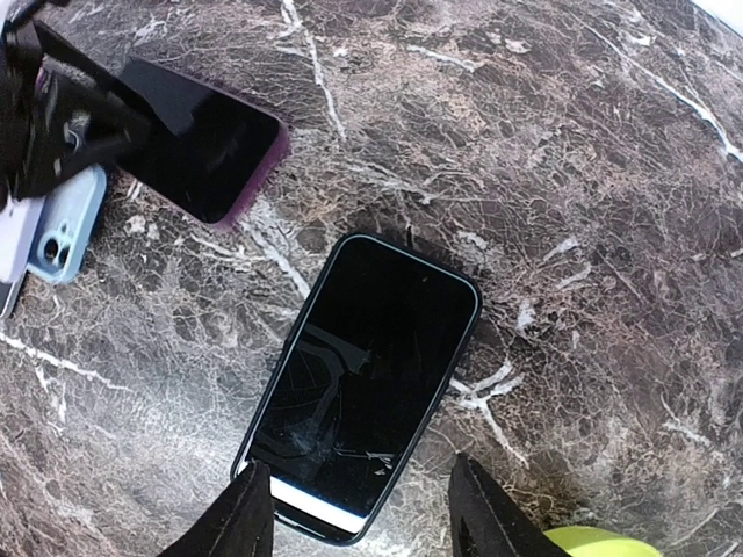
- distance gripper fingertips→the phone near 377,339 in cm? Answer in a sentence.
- Distance is 9.0 cm.
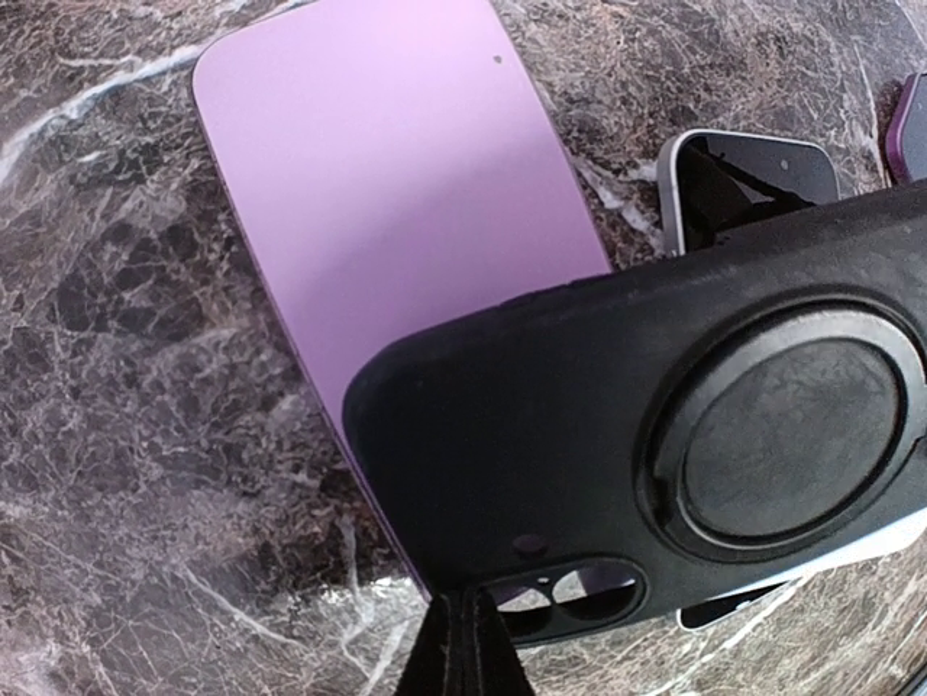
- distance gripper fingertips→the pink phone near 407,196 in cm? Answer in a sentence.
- Distance is 8.5 cm.
